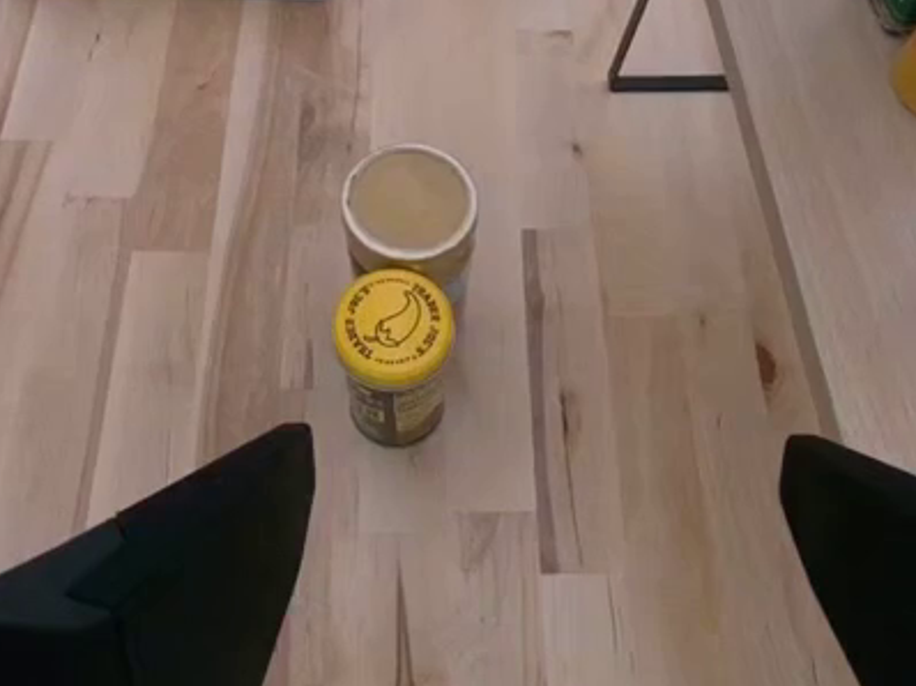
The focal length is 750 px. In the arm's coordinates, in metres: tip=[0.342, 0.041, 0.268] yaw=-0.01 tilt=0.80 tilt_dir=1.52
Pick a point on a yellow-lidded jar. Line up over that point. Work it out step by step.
Yellow-lidded jar: at (394, 314)
Spot straight below the gripper: (477, 618)
Gap right in the image ≈ -0.039 m
Gap up in the image ≈ 0.106 m
Image right, in the arm's axes = (cos(yaw), sin(yaw)) = (cos(-0.01), sin(-0.01)) = (1.000, -0.010)
Image up, in the arm's axes = (-sin(yaw), cos(yaw)) = (0.010, 1.000)
Move = gap right × image right + gap up × image up = -0.039 × (1.000, -0.010) + 0.106 × (0.010, 1.000) = (-0.038, 0.106) m
Target = tip + move = (0.342, 0.041) + (-0.038, 0.106) = (0.304, 0.147) m
Distance to move = √((-0.038)² + 0.106²) = 0.113 m
Lined up before the move (within 0.02 m)? 0.113 ≥ 0.02, so no
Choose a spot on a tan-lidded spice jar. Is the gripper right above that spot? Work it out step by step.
Tan-lidded spice jar: at (410, 199)
Spot straight below the gripper: (477, 618)
Gap right in the image ≈ -0.035 m
Gap up in the image ≈ 0.160 m
Image right, in the arm's axes = (cos(yaw), sin(yaw)) = (cos(-0.01), sin(-0.01)) = (1.000, -0.010)
Image up, in the arm's axes = (-sin(yaw), cos(yaw)) = (0.010, 1.000)
Move = gap right × image right + gap up × image up = -0.035 × (1.000, -0.010) + 0.160 × (0.010, 1.000) = (-0.033, 0.160) m
Target = tip + move = (0.342, 0.041) + (-0.033, 0.160) = (0.309, 0.201) m
Distance to move = √((-0.033)² + 0.160²) = 0.163 m
Lined up (within 0.02 m)? 0.163 ≥ 0.02, so no
